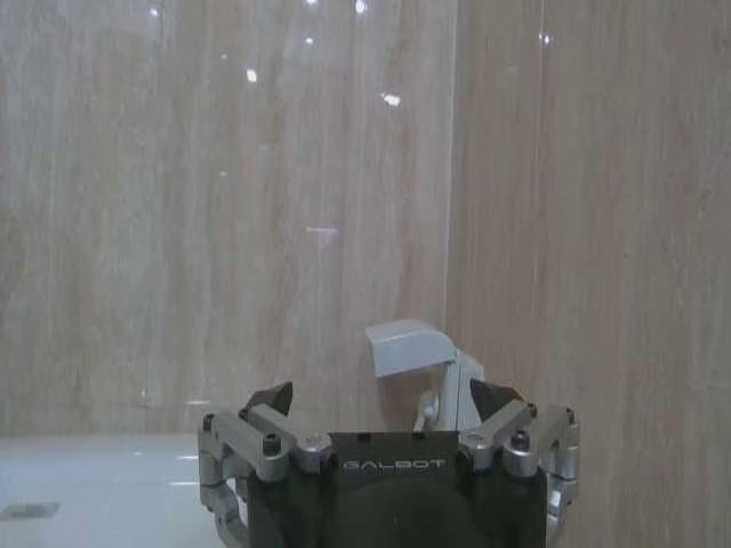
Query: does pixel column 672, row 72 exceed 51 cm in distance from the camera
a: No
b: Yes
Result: a: No
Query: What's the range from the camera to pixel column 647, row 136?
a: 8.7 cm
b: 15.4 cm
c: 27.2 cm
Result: c: 27.2 cm
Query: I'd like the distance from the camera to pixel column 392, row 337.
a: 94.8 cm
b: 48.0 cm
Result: b: 48.0 cm
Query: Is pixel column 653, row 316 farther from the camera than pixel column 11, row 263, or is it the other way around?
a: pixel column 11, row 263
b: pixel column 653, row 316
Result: a: pixel column 11, row 263
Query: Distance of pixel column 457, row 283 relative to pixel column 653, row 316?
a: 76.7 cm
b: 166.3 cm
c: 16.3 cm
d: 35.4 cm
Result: d: 35.4 cm
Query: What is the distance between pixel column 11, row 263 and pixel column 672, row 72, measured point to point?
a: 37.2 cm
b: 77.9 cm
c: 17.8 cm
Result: b: 77.9 cm
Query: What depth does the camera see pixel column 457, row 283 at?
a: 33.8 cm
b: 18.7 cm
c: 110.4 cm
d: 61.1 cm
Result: d: 61.1 cm
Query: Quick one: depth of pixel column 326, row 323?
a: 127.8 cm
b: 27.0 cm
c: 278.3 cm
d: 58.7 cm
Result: d: 58.7 cm
